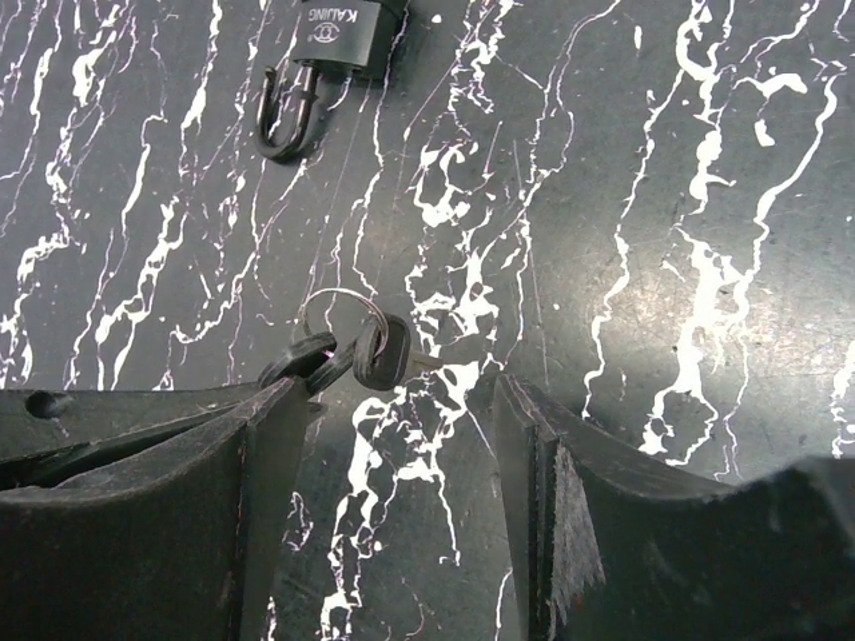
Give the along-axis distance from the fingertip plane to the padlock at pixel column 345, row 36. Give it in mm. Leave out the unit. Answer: 195
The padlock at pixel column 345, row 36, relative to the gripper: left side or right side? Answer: left
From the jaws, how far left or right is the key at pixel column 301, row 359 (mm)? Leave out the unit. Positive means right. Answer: -26
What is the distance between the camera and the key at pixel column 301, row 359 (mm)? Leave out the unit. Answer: 142
